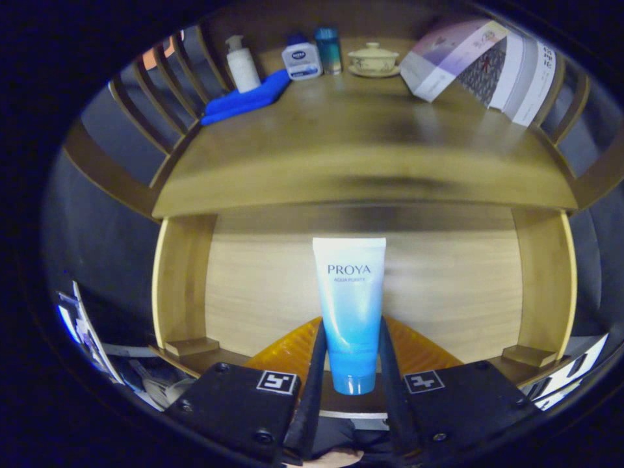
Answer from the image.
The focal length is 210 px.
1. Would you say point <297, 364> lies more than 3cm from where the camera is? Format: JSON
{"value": true}
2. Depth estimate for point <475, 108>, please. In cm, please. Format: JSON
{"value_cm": 17.0}
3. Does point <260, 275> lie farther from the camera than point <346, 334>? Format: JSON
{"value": true}
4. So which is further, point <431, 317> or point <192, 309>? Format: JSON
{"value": "point <192, 309>"}
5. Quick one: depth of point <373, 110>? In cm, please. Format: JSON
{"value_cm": 20.1}
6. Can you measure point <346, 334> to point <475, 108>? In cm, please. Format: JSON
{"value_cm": 34.9}
